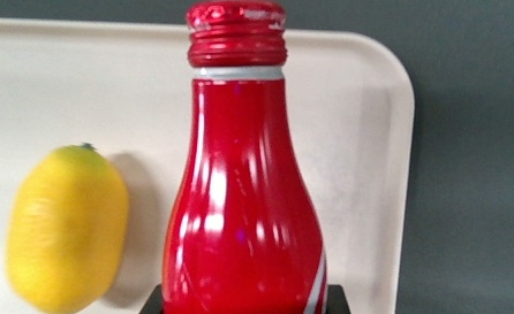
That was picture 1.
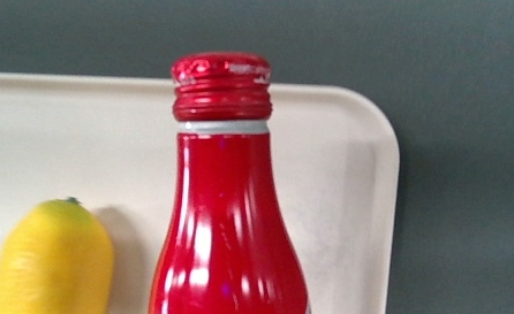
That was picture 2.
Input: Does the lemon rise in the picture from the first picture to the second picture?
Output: no
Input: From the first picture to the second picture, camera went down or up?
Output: up
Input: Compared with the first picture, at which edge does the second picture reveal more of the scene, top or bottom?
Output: top
